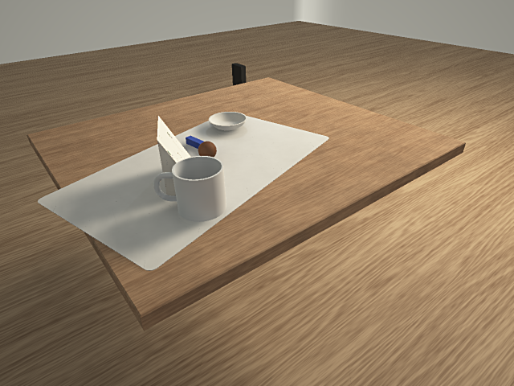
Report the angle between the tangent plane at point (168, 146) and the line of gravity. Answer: about 28°
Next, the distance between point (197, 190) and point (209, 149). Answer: about 215 millimeters
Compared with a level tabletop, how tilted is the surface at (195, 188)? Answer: about 90°
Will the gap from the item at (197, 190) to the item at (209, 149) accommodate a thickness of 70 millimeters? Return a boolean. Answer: true
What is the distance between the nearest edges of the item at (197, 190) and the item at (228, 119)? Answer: about 270 millimeters
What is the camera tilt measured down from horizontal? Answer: about 33°
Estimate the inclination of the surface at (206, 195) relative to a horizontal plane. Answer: about 90°
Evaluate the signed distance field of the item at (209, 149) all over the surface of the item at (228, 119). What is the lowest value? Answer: about 109 millimeters
